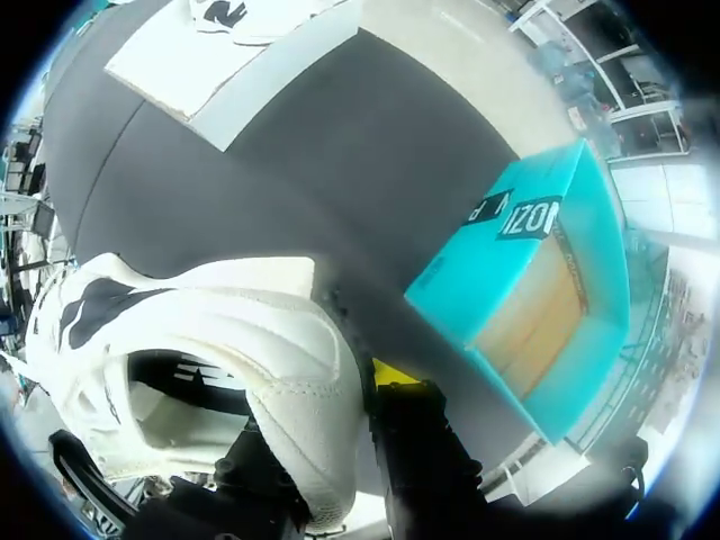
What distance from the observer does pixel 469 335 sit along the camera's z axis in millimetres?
150

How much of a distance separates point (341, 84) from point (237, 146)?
0.164 metres

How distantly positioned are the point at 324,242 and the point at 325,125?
15.4 centimetres

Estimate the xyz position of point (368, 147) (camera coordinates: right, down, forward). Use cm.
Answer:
(2.0, -15.6, 27.2)

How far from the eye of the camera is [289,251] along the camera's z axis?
0.932 ft

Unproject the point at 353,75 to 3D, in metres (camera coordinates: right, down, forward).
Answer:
(0.002, -0.276, 0.252)

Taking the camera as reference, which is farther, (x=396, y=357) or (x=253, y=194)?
(x=396, y=357)

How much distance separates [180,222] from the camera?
0.860 feet

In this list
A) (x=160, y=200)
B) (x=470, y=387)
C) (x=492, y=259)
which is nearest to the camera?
(x=492, y=259)

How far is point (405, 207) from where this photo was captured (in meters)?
0.287

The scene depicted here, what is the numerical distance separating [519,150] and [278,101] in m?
0.382

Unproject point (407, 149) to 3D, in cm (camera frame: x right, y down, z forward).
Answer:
(7.2, -16.0, 27.6)

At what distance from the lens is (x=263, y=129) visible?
0.255m

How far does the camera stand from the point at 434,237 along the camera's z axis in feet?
0.972

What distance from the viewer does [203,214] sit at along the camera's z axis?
0.868 feet

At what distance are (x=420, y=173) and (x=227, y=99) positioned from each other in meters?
0.263

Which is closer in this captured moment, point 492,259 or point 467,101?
point 492,259

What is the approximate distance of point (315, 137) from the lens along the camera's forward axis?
0.866ft

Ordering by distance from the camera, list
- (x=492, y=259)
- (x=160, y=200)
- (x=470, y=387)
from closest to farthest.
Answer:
1. (x=492, y=259)
2. (x=160, y=200)
3. (x=470, y=387)

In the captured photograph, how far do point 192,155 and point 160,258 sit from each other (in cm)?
15.5

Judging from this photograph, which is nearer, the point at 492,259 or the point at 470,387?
the point at 492,259

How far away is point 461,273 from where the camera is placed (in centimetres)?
21.3

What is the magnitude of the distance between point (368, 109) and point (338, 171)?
0.101 metres
